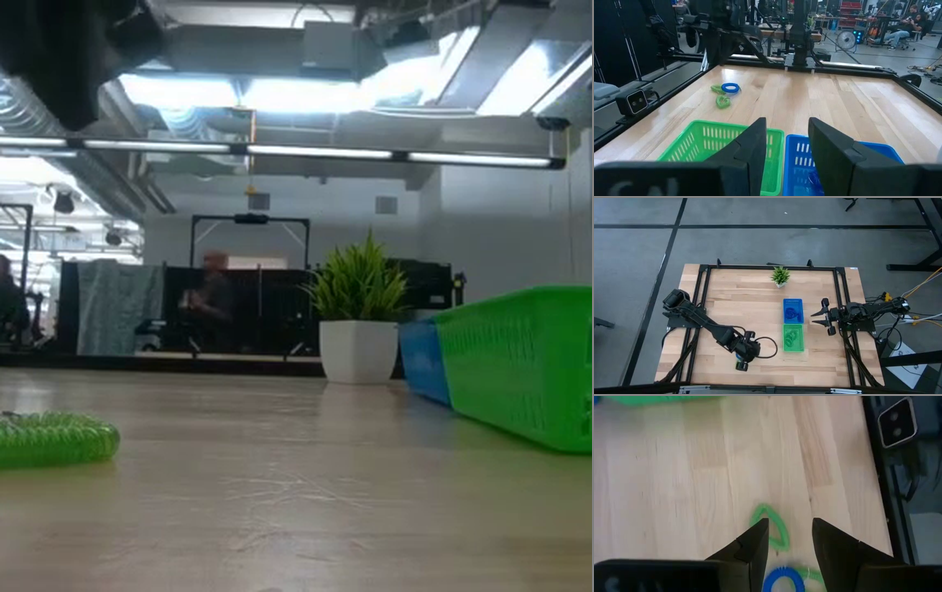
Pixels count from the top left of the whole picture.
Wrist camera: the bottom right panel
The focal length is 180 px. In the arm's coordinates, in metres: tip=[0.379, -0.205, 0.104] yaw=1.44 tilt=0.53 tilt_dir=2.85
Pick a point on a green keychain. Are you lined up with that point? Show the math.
Green keychain: at (770, 526)
Spot straight below the gripper: (771, 526)
Error right in the image ≈ 0.000 m
Error up in the image ≈ 0.000 m
Image right, in the arm's axes = (cos(yaw), sin(yaw)) = (cos(1.44), sin(1.44)) = (0.130, 0.991)
Image up, in the arm's axes = (-sin(yaw), cos(yaw)) = (-0.991, 0.130)
Move = error right * image right + error up * image up = 0.000 * (0.130, 0.991) + 0.000 * (-0.991, 0.130) = (0.000, 0.000) m
Goal = tip + move = (0.379, -0.205) + (0.000, 0.000) = (0.379, -0.205) m
Distance to move = sqrt(0.000^2 + 0.000^2) = 0.000 m
Lined up (within 0.02 m)? 0.000 < 0.02, so yes
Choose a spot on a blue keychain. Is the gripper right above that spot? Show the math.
Blue keychain: at (783, 580)
Spot straight below the gripper: (771, 526)
Error right in the image ≈ 0.014 m
Error up in the image ≈ -0.061 m
Image right, in the arm's axes = (cos(yaw), sin(yaw)) = (cos(1.44), sin(1.44)) = (0.130, 0.991)
Image up, in the arm's axes = (-sin(yaw), cos(yaw)) = (-0.991, 0.130)
Move = error right * image right + error up * image up = 0.014 * (0.130, 0.991) + (-0.061) * (-0.991, 0.130) = (0.062, 0.006) m
Goal = tip + move = (0.379, -0.205) + (0.062, 0.006) = (0.441, -0.199) m
Distance to move = sqrt(0.062^2 + 0.006^2) = 0.062 m
Lined up (within 0.02 m)? 0.062 >= 0.02, so no
